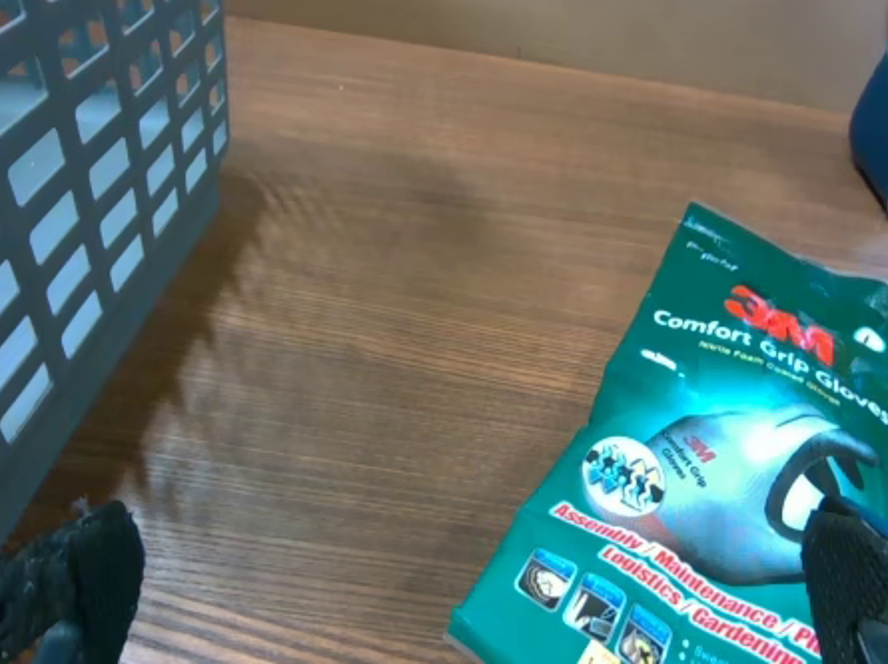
Q1. Along the viewing direction, how far away is the teal packet at pixel 751,413? (Unit: cm)
A1. 27.3

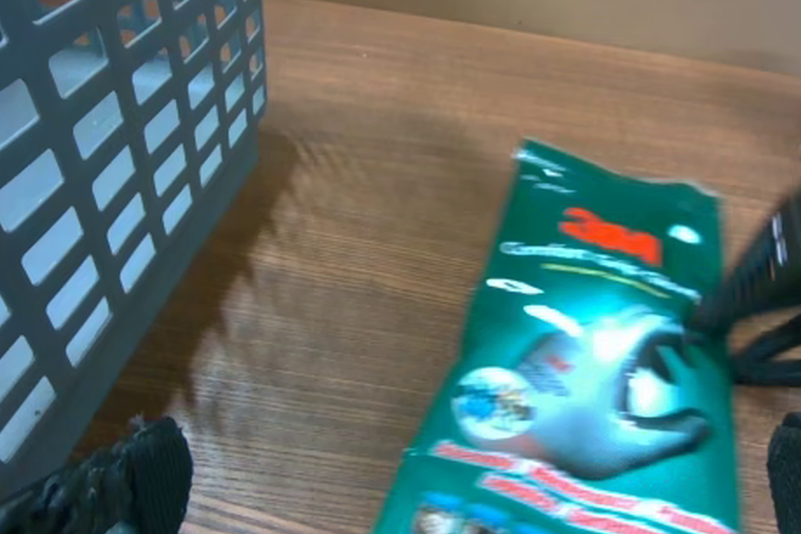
Q2. Along the viewing direction, how far away is the teal packet at pixel 569,461? (Unit: cm)
A2. 24.6

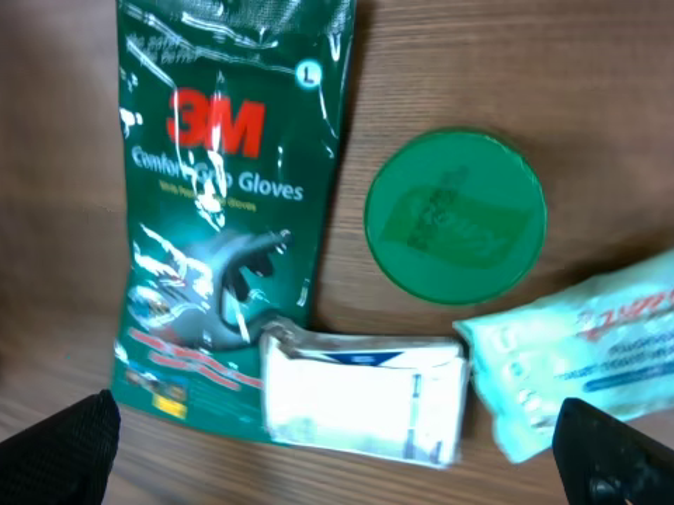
Q3. Along the viewing direction, how far away is the teal packet at pixel 625,342? (Unit: cm)
A3. 20.9

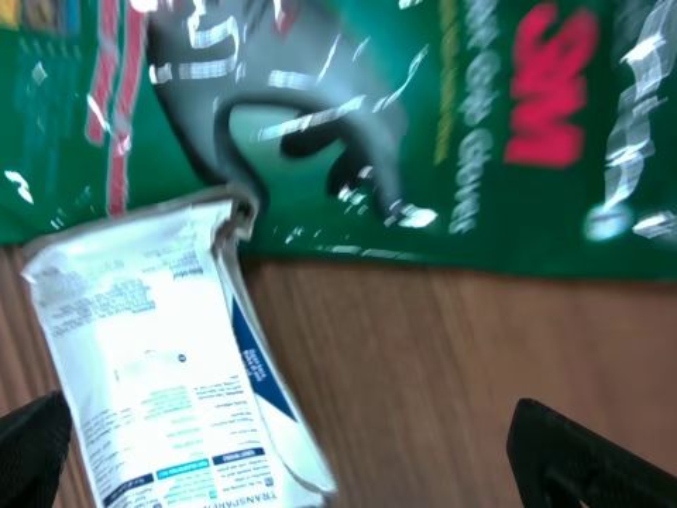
Q4. Along the viewing direction, how far away is the green packet at pixel 457,133? (Unit: cm)
A4. 16.9

